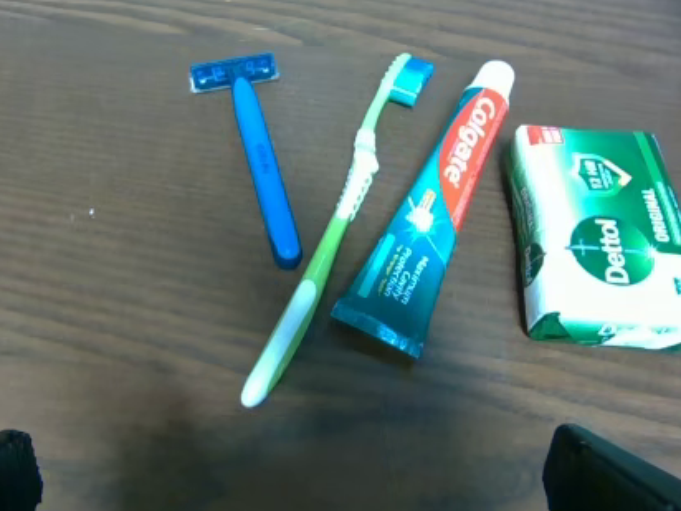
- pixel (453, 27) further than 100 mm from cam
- Yes
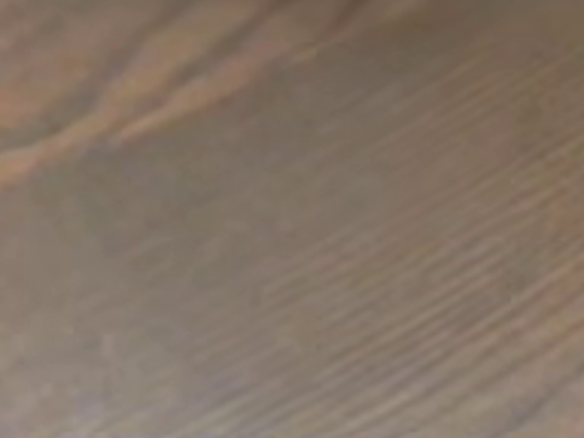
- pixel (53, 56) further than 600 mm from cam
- No
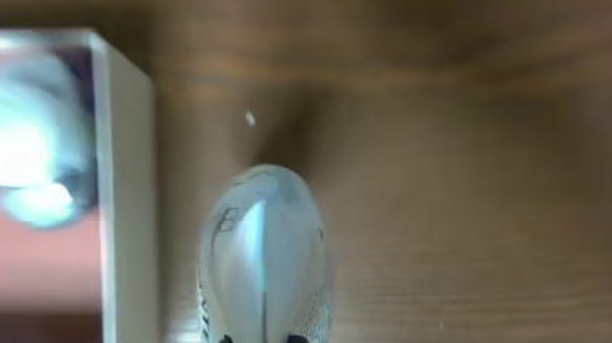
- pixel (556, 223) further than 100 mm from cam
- Yes
